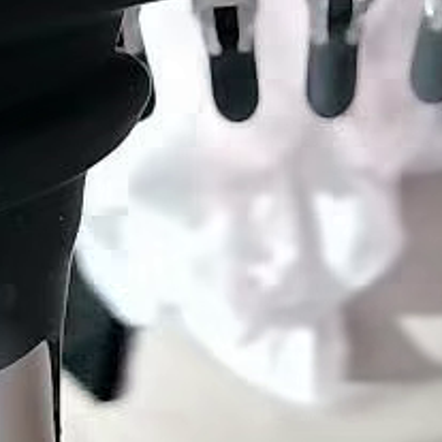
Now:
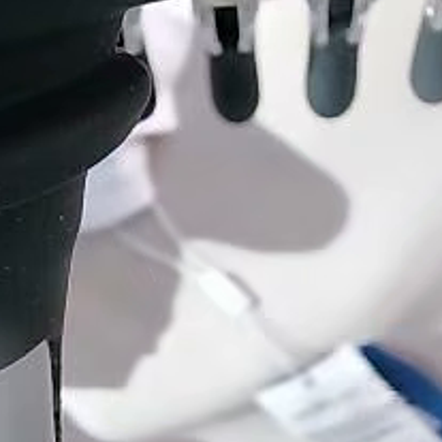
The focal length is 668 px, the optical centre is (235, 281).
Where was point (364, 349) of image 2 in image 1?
out of view
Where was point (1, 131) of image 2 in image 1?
on the gripper
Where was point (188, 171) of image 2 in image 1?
out of view
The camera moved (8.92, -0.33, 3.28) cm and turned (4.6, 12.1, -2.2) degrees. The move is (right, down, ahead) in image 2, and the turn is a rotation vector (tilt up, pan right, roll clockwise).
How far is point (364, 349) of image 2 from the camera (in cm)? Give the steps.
Same point in image 1: out of view, so can't triangulate
Depth by eye ≈ 28.4 cm
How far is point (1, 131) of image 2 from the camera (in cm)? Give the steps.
Same point in image 1: it moves with the camera, so can't triangulate
Depth by eye ≈ 5.4 cm
